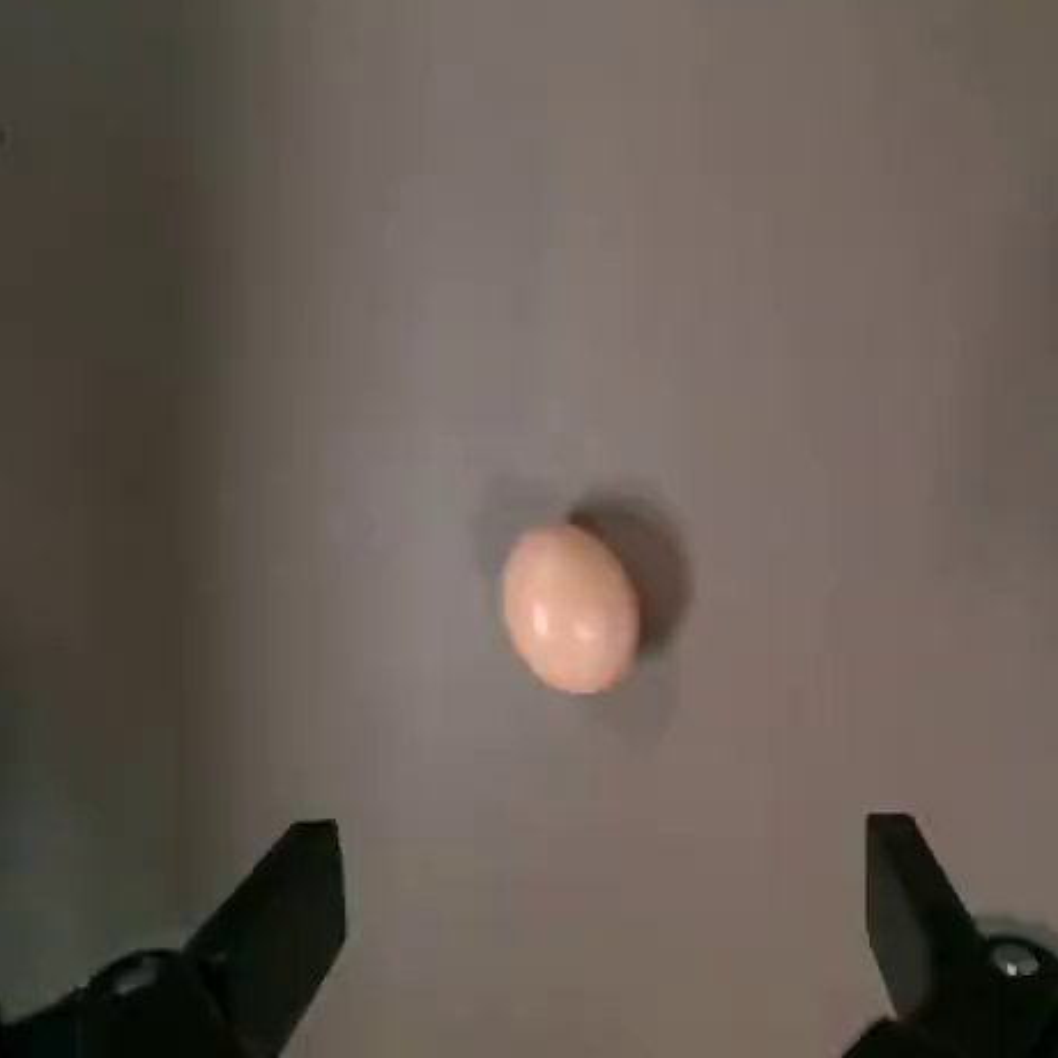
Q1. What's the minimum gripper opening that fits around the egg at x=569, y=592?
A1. Just about 44 millimetres.

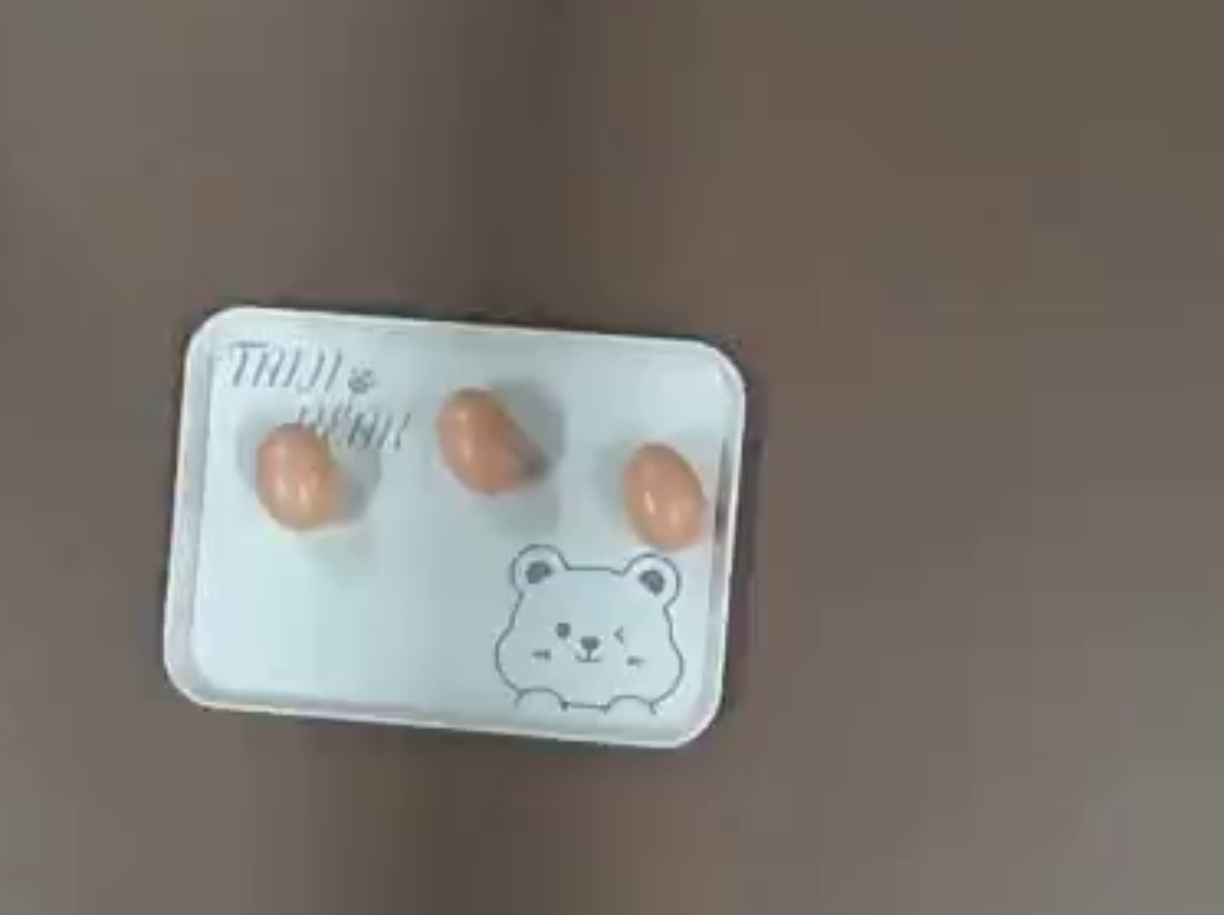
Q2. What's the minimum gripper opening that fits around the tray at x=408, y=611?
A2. Just about 222 millimetres.

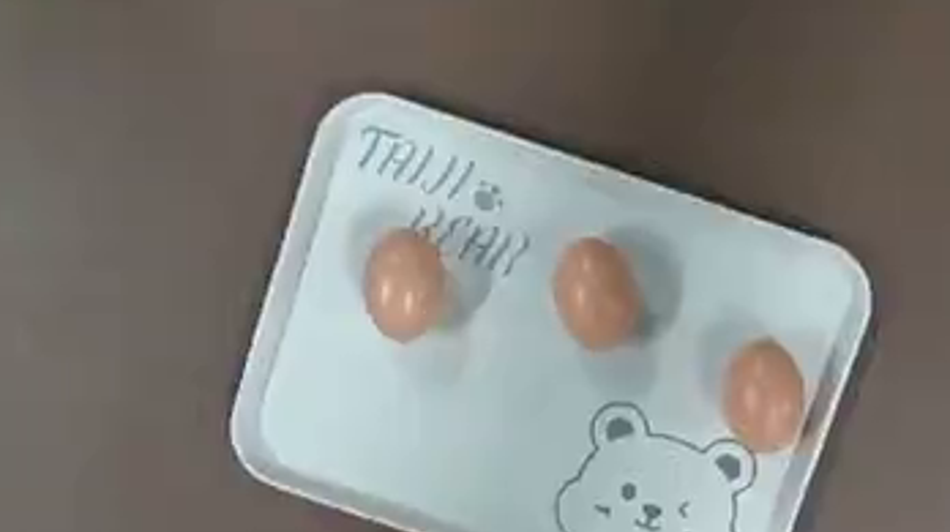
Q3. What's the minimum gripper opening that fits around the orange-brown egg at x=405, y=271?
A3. Just about 42 millimetres.

